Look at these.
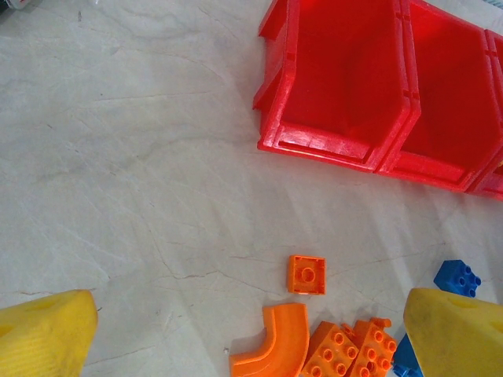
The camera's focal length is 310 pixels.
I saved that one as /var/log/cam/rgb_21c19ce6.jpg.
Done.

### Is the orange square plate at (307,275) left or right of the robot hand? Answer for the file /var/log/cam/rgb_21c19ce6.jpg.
The answer is right.

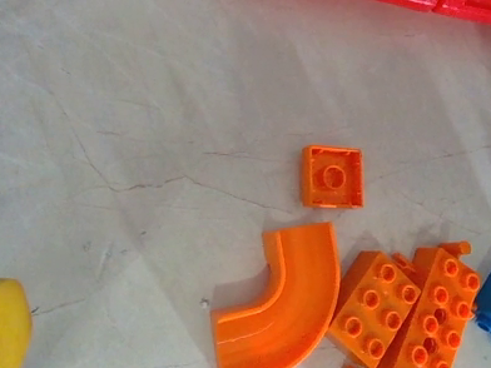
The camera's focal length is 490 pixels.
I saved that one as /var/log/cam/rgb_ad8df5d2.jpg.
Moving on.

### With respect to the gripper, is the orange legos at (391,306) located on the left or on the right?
Should be right.

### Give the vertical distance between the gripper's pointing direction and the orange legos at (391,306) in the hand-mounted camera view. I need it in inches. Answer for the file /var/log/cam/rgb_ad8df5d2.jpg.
About 4.7 inches down.

